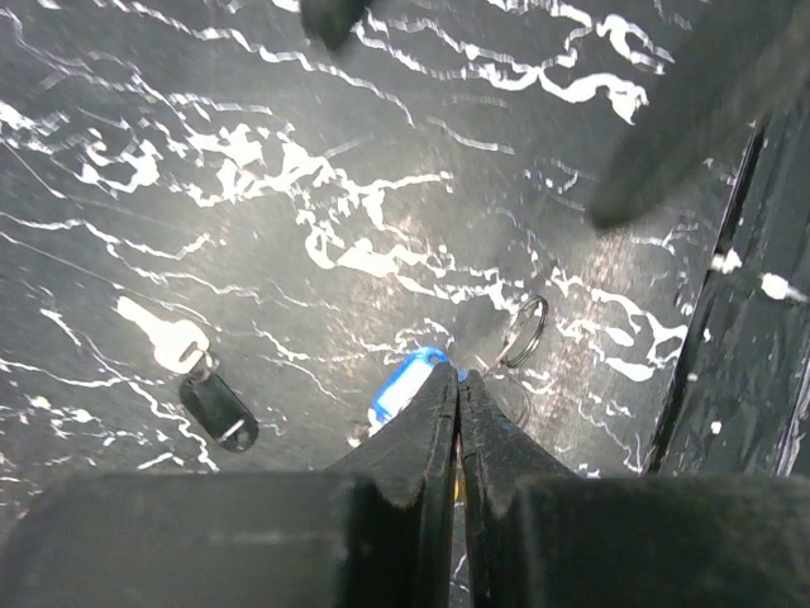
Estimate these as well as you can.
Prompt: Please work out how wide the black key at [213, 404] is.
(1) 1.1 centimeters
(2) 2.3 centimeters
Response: (2)

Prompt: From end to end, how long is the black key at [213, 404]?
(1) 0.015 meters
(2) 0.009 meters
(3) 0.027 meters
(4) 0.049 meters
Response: (4)

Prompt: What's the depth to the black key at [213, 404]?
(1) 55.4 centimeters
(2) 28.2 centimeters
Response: (2)

